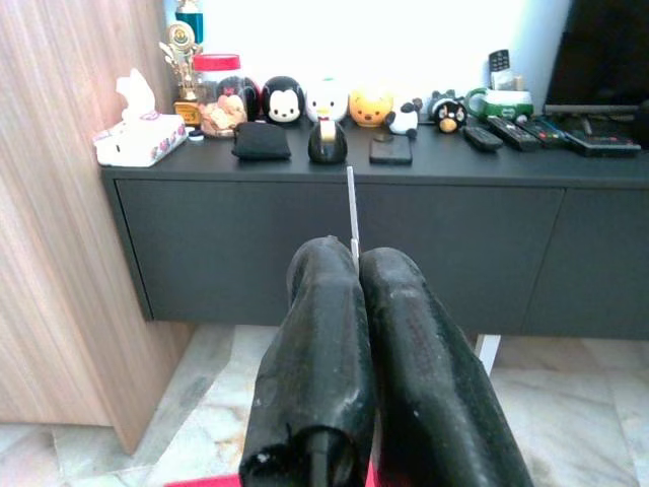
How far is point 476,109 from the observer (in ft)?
3.104

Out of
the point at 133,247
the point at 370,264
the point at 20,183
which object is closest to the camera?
the point at 370,264

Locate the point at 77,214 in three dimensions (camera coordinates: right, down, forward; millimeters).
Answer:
(-380, -36, 637)

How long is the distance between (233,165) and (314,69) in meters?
0.398

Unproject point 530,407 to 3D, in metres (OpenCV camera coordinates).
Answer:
(0.471, 0.381, 0.914)

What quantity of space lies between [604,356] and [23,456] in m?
1.342

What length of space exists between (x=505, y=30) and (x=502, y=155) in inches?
13.92

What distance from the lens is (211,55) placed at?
0.801 m

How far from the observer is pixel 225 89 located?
82.6 centimetres

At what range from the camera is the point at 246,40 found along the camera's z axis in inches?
36.95

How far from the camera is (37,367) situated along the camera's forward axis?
2.308 feet

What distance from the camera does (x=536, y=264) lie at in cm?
72.1

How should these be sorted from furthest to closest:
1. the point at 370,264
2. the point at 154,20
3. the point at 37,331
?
the point at 154,20 → the point at 37,331 → the point at 370,264

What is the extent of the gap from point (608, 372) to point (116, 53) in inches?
50.52

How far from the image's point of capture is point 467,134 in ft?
2.679

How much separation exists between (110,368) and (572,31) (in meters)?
1.055

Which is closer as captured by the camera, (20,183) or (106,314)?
(20,183)

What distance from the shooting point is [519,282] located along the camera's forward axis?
743 millimetres

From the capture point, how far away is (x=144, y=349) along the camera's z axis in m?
0.842

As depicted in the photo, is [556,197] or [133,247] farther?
[133,247]

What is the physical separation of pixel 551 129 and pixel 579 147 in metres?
0.100

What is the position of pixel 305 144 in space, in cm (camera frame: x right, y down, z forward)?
(-3.2, -18.2, 79.8)

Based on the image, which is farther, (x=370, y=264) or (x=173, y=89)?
(x=173, y=89)
